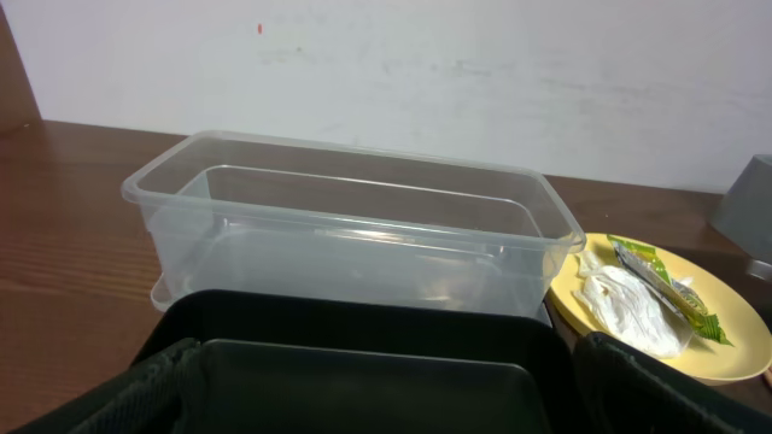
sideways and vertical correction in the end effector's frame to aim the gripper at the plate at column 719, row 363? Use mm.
266 right, 170 down
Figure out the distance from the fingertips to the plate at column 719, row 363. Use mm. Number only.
354
